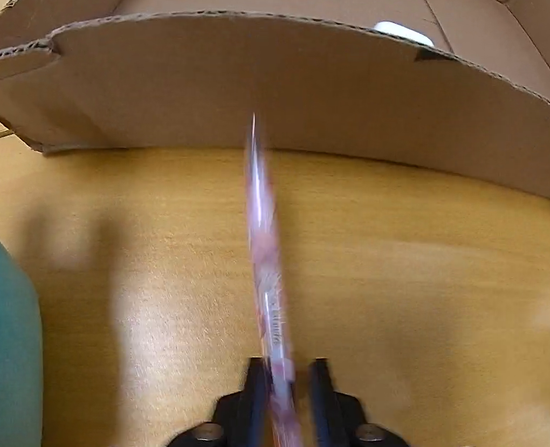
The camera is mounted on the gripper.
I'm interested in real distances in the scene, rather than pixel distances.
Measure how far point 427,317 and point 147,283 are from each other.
Roughly 0.133 m in a straight line.
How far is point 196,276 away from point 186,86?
It's about 0.081 m.
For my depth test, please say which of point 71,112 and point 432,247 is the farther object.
Looks like point 432,247.
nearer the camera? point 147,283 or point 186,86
Pretty sure it's point 186,86.
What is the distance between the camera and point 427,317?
Its depth is about 0.146 m.
